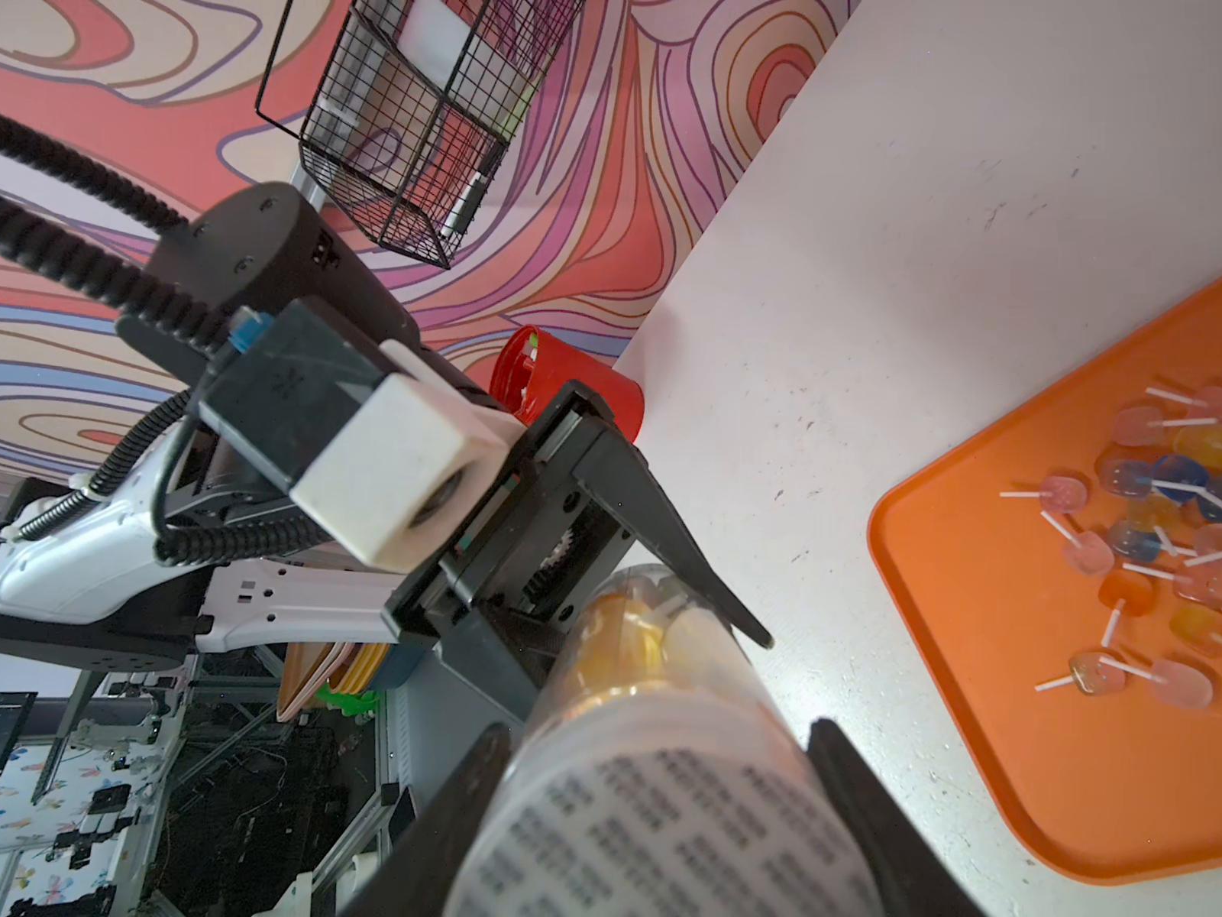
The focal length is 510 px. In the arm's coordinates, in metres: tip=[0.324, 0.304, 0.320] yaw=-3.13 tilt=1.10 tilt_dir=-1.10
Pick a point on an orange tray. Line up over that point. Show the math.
Orange tray: pixel (1136, 788)
Where the gripper would land: (1009, 740)
Gap right in the image ~ 0.052 m
Gap up in the image ~ -0.020 m
Image right, in the arm's axes = (cos(yaw), sin(yaw)) = (cos(-3.13), sin(-3.13)) = (-1.000, -0.012)
Image up, in the arm's axes = (-sin(yaw), cos(yaw)) = (0.012, -1.000)
Move = gap right * image right + gap up * image up = 0.052 * (-1.000, -0.012) + (-0.020) * (0.012, -1.000) = (-0.052, 0.019) m
New position = tip + move = (0.324, 0.304) + (-0.052, 0.019) = (0.272, 0.323) m
Distance to move = sqrt((-0.052)**2 + 0.019**2) = 0.055 m
Lined up to begin with (within 0.02 m)? 0.055 >= 0.02, so no
